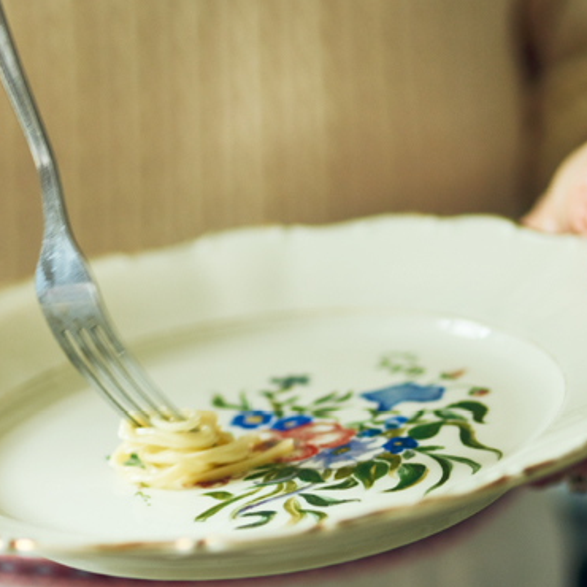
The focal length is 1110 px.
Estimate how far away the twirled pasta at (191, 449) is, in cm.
30.8
